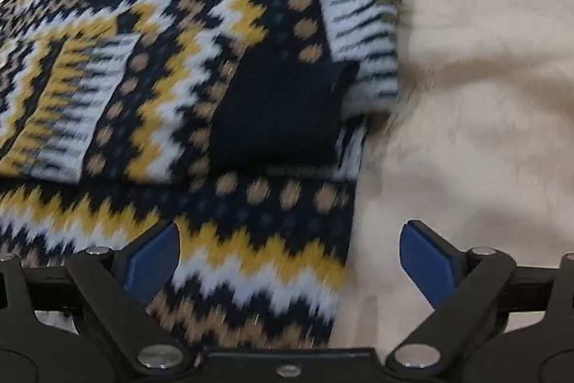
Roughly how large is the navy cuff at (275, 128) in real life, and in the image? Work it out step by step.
Real size ≈ 5.5 cm
Edges: (267, 170), (291, 59)
Apparent size = √((291 − 267)² + (170 − 59)²) = 114 px
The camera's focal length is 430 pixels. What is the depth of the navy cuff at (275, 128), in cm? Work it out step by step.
Distance = focal length × real size ÷ apparent size = 430 × 5.5 ÷ 114 = 20.7 cm
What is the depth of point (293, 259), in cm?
16.8
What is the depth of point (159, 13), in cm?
25.6
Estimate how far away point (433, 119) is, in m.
0.183
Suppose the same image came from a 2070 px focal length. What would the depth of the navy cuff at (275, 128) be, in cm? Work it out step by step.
Distance = focal length × real size ÷ apparent size = 2070 × 5.5 ÷ 114 = 99.9 cm
